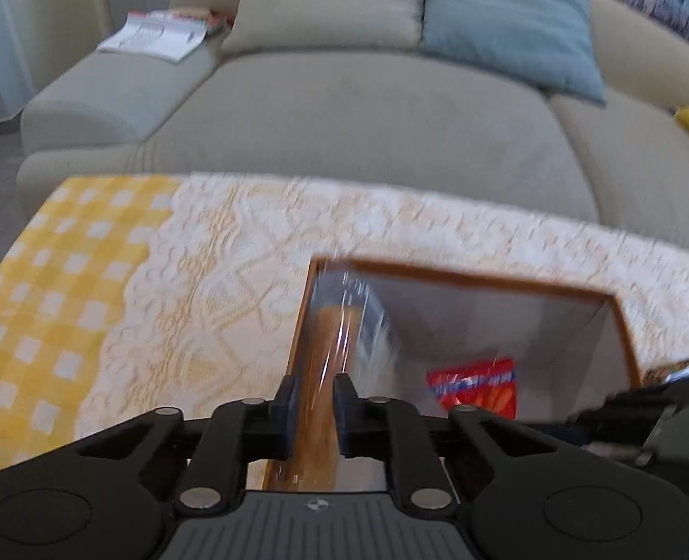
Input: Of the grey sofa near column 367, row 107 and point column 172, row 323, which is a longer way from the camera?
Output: grey sofa near column 367, row 107
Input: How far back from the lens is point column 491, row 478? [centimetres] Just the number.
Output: 6.4
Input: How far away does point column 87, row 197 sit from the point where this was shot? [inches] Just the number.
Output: 17.5
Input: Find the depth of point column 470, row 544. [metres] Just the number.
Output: 0.047
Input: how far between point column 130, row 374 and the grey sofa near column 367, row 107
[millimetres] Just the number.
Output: 509
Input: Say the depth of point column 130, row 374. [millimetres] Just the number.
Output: 297
